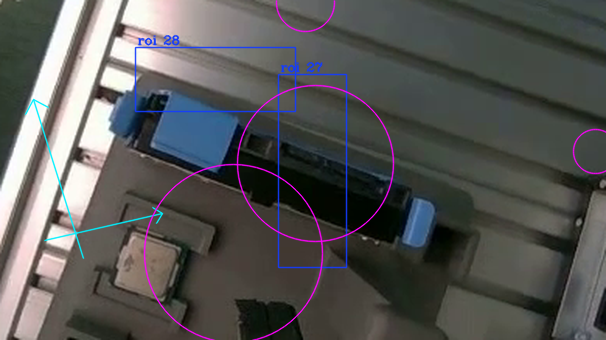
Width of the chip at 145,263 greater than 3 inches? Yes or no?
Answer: No.
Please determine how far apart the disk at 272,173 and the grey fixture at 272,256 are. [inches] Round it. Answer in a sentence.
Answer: Measured point to point, the disk at 272,173 and the grey fixture at 272,256 are 6 inches apart.
